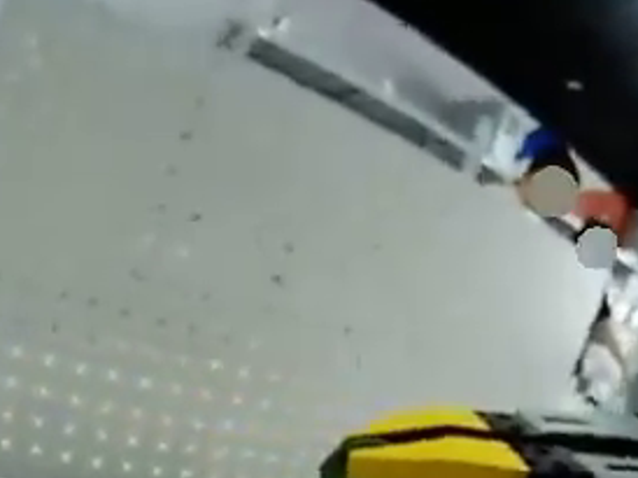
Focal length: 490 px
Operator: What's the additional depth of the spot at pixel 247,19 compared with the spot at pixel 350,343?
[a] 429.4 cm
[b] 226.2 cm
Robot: b
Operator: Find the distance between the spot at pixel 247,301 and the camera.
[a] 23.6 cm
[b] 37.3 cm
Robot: b
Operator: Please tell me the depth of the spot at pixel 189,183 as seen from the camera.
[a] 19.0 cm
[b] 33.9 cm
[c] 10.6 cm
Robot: b
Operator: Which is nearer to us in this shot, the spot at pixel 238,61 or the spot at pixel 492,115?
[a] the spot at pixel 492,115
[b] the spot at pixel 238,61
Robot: b
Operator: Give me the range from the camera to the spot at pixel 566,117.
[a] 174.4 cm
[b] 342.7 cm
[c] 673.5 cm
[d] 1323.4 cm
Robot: b
